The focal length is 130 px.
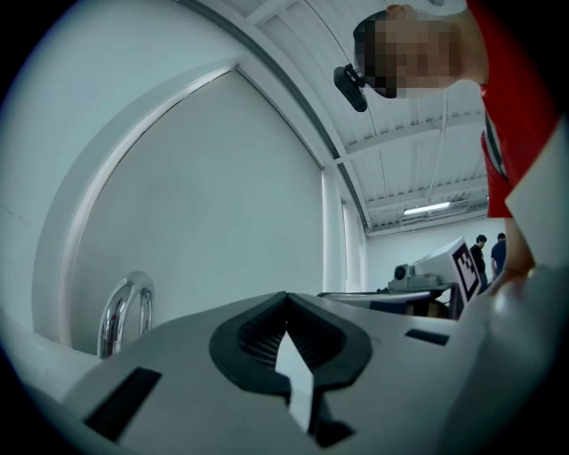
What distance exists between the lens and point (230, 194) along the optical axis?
57.2 centimetres

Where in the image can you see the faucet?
(113, 317)

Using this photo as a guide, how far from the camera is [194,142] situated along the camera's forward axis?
0.448m

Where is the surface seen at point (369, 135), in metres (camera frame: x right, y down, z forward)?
(1.114, -1.217, 1.399)

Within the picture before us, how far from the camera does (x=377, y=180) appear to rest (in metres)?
2.115

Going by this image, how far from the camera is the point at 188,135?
1.394 feet

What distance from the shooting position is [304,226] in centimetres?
105.6

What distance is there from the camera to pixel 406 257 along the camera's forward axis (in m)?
2.889

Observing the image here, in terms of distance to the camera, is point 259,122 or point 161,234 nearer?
point 161,234

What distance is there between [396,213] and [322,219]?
301.8cm

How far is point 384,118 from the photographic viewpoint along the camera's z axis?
1.137 m

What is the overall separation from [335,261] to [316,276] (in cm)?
26.2

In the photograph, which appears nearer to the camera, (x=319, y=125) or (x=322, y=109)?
(x=322, y=109)

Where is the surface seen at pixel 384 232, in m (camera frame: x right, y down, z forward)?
(2.849, 0.146, 3.339)

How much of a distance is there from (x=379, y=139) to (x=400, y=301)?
6.802 feet

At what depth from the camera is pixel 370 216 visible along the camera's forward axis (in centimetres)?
317.9

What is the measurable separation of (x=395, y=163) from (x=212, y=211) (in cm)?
257.9
